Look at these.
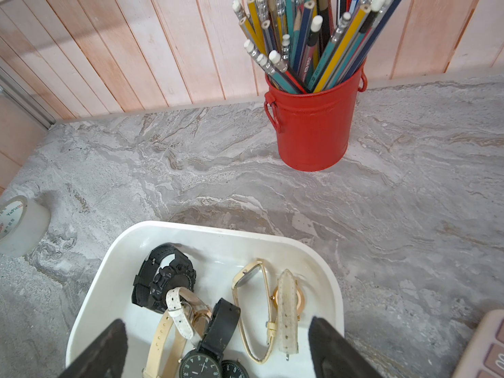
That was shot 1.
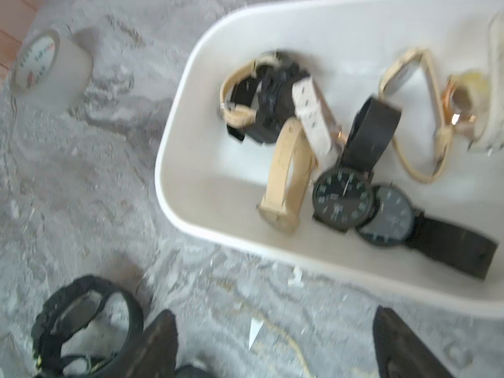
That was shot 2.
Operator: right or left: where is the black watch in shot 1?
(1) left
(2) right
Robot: (1)
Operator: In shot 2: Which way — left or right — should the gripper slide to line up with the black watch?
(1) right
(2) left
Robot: (1)
